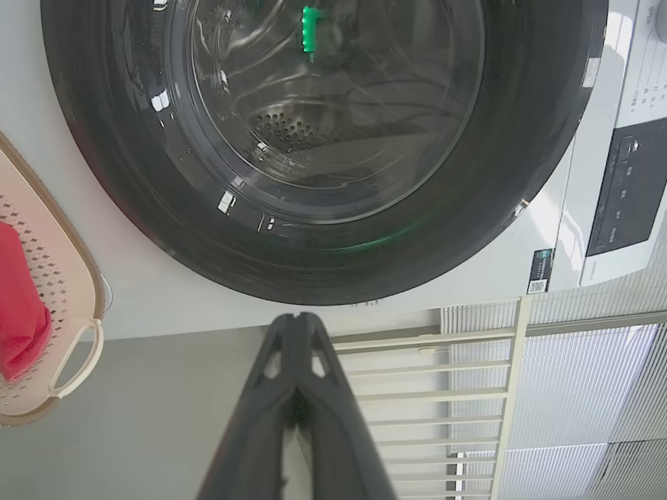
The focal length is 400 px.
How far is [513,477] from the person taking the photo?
7.200 feet

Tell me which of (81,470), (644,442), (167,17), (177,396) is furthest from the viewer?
(644,442)

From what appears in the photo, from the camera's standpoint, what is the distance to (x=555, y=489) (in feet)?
7.358

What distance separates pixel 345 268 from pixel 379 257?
0.039 metres

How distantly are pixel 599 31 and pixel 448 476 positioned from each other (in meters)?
2.281

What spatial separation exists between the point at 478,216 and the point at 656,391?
6.706 ft

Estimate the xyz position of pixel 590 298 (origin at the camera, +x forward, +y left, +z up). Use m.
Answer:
(1.581, -0.966, -0.185)

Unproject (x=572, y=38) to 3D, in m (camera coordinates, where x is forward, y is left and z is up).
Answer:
(0.333, -0.190, 0.169)

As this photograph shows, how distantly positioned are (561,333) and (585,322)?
9.8 cm

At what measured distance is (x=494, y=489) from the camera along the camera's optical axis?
2.103 meters

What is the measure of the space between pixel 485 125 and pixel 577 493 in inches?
104.89

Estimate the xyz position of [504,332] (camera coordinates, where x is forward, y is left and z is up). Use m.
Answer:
(1.592, -0.655, -0.321)

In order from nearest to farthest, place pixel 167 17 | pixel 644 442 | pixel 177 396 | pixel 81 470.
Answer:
pixel 167 17 < pixel 81 470 < pixel 177 396 < pixel 644 442

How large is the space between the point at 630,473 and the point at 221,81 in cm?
276.4

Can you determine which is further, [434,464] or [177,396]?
[434,464]

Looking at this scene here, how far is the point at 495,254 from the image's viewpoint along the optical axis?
48.3 centimetres

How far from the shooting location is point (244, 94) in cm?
42.0

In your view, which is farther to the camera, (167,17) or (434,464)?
(434,464)

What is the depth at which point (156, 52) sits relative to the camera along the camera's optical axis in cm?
36.7

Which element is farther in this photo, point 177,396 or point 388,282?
point 177,396

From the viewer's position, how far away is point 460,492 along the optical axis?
7.099 feet

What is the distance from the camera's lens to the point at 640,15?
0.356m

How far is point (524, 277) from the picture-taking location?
50.3cm
